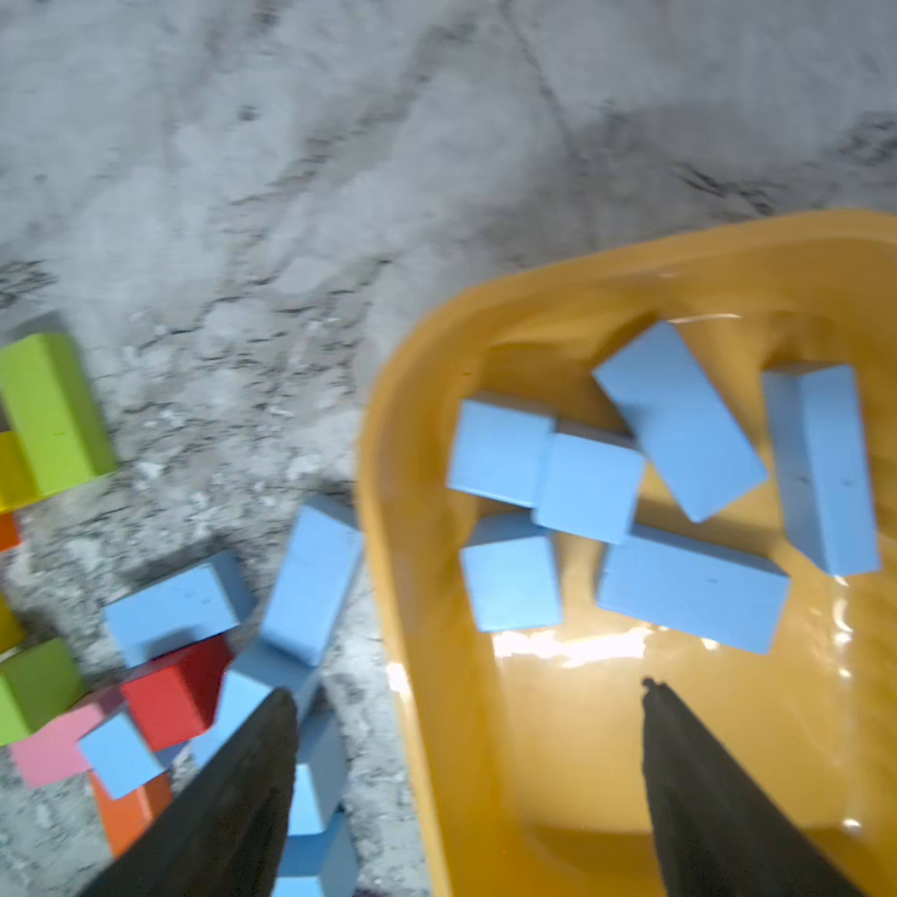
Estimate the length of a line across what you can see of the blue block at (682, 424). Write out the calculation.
Physical size ≈ 6.0 cm
Edge pixels: (629, 344), (732, 500)
Size in the image = √((732 − 629)² + (500 − 344)²) = 187 px
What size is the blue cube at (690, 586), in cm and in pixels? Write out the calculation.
Physical size ≈ 6.2 cm
Edge pixels: (603, 563), (781, 611)
Size in the image = √((781 − 603)² + (611 − 563)²) = 184 px
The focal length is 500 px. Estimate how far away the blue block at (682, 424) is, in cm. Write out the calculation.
Distance from the camera = focal length × physical size / size in the image = 500 × 6.0 / 187 = 16.0 cm
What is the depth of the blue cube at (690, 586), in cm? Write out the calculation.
Distance from the camera = focal length × physical size / size in the image = 500 × 6.2 / 184 = 16.8 cm
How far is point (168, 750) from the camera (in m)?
0.217
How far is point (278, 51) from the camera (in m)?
0.190
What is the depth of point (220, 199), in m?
0.202
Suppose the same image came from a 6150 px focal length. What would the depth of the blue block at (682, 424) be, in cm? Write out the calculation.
Distance from the camera = focal length × physical size / size in the image = 6150 × 6.0 / 187 = 197.3 cm
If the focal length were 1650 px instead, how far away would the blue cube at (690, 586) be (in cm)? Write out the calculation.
Distance from the camera = focal length × physical size / size in the image = 1650 × 6.2 / 184 = 55.6 cm
